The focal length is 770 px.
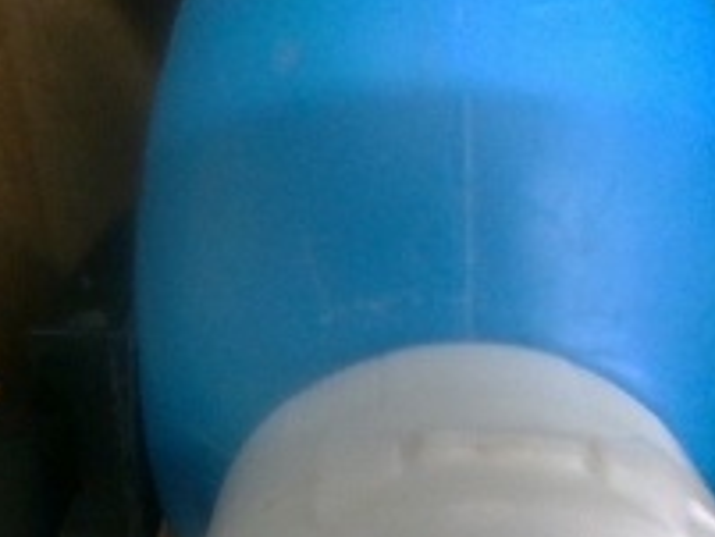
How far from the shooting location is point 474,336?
70mm

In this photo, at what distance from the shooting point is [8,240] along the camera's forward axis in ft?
0.22

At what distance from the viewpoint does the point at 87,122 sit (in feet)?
0.27

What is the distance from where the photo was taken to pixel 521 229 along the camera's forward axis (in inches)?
2.73

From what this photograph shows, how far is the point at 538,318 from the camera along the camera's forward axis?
7.0cm
